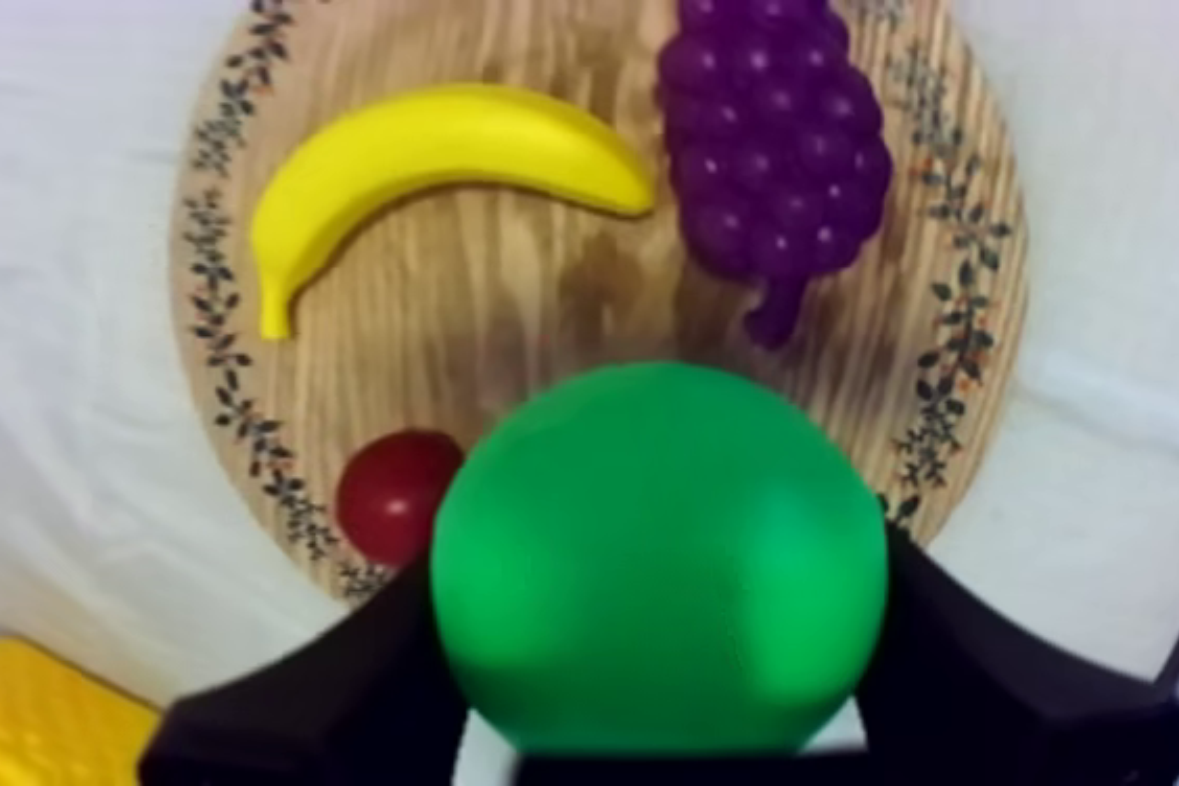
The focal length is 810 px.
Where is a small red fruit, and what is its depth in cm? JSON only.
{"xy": [398, 496], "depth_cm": 26.5}
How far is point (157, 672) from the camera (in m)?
0.352
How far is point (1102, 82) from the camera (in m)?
0.253
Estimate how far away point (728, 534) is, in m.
0.099
